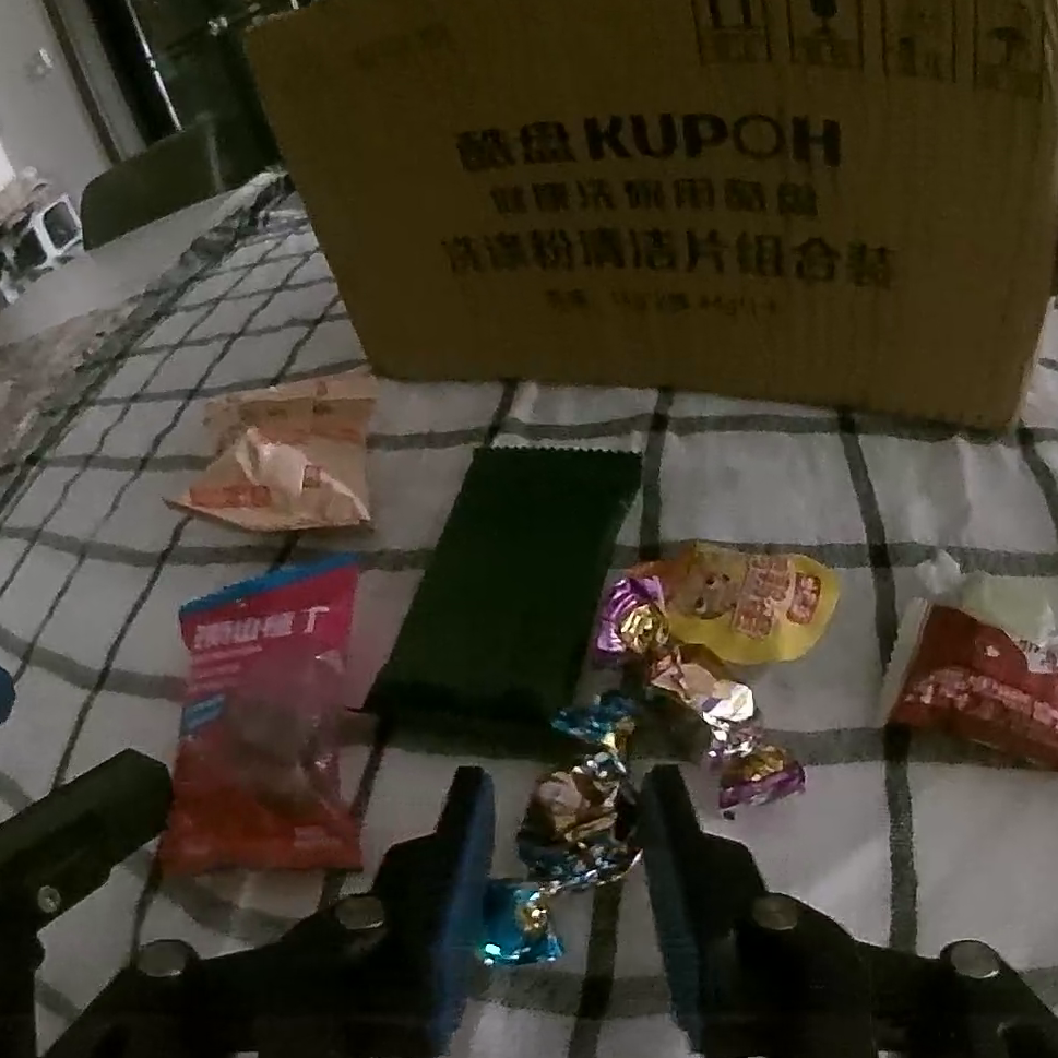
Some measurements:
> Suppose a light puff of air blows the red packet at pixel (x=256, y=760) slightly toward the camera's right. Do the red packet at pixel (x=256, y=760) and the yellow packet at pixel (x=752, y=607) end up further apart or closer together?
closer together
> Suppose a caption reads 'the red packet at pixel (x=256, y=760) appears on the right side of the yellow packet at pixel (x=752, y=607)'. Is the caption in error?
yes
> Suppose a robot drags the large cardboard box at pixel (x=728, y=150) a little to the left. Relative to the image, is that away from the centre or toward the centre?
toward the centre
